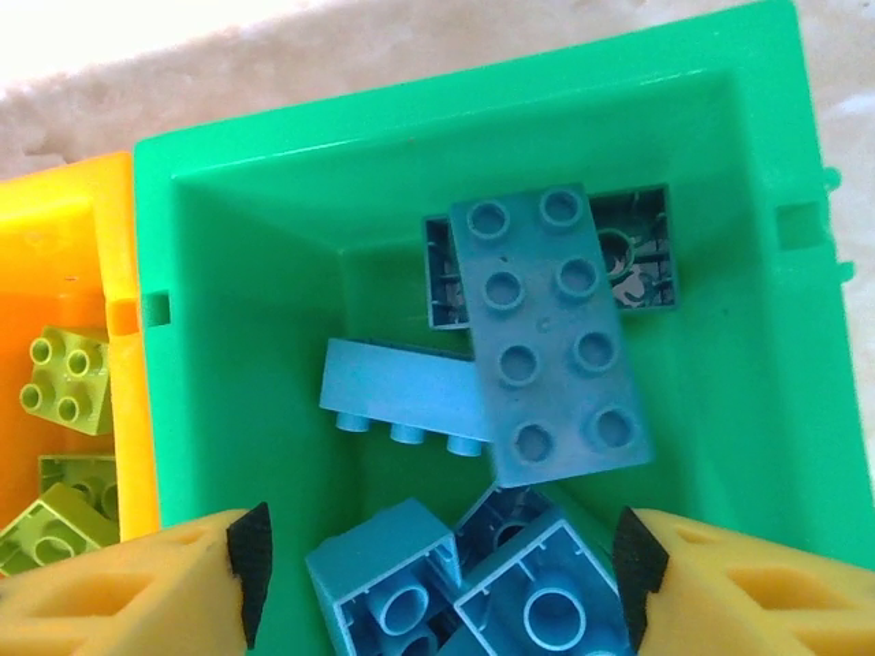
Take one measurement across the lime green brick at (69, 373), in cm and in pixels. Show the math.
Real span ≈ 3.1 cm
Edges: (64, 425), (74, 334)
Span in pixels = √((74 − 64)² + (425 − 334)²) = 92 px
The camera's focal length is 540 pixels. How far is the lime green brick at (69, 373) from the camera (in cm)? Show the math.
Depth = focal length × real span ÷ span in pixels = 540 × 3.1 ÷ 92 = 18.2 cm
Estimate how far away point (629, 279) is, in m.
0.135
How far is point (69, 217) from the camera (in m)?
0.123
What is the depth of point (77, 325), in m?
0.201
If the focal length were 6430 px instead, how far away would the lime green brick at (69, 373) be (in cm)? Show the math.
Depth = focal length × real span ÷ span in pixels = 6430 × 3.1 ÷ 92 = 216.7 cm
